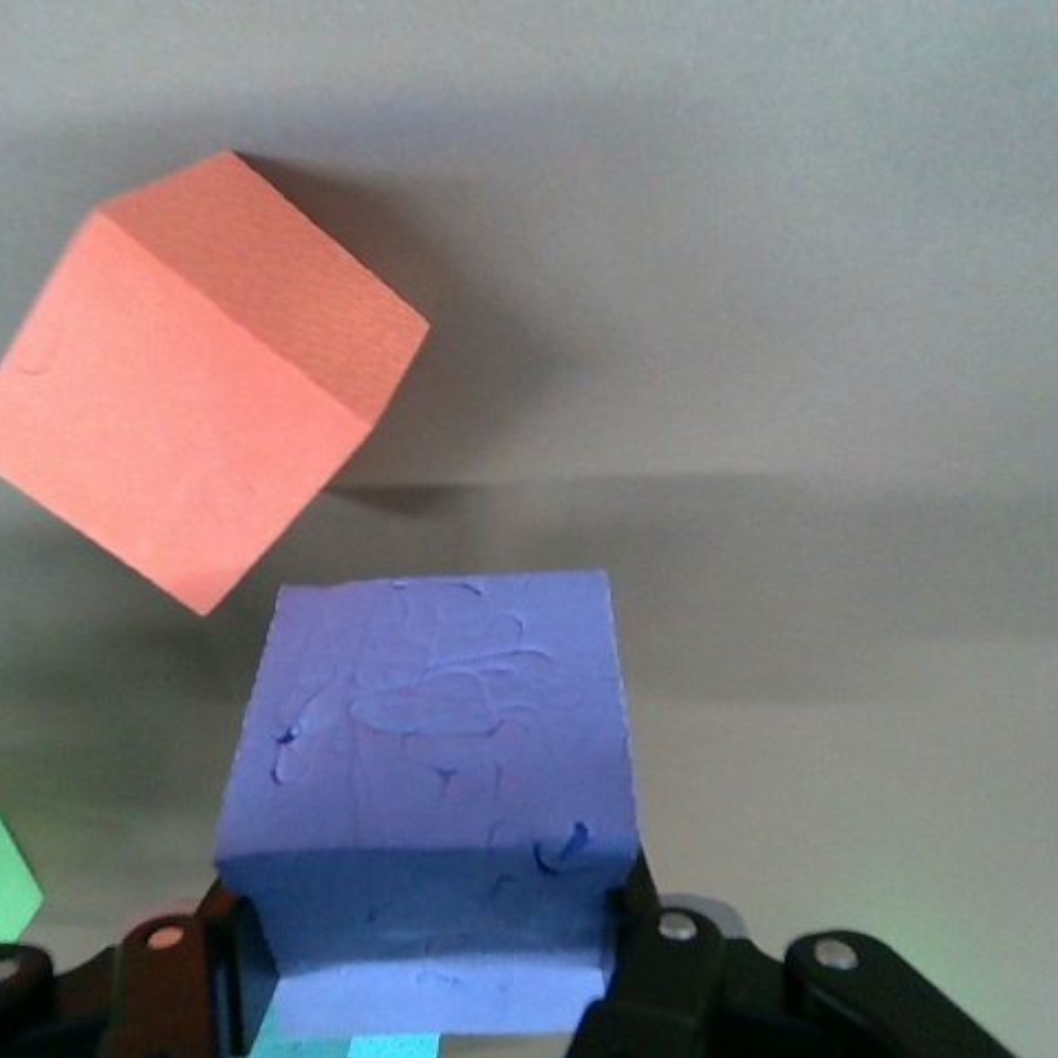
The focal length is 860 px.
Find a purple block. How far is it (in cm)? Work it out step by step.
Pixel: (430, 827)
Endpoints: (221, 816), (633, 798)
Apparent size = sqrt((633 - 221)**2 + (816 - 798)**2) = 412 px
Actual size ~ 6.1 cm
Depth = focal length * actual size / apparent size = 860 * 6.1 / 412 = 12.7 cm
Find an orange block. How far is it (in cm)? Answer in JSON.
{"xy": [203, 358], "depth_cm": 15.3}
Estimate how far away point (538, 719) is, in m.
0.136
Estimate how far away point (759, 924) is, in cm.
31.6
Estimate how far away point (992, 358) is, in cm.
19.5
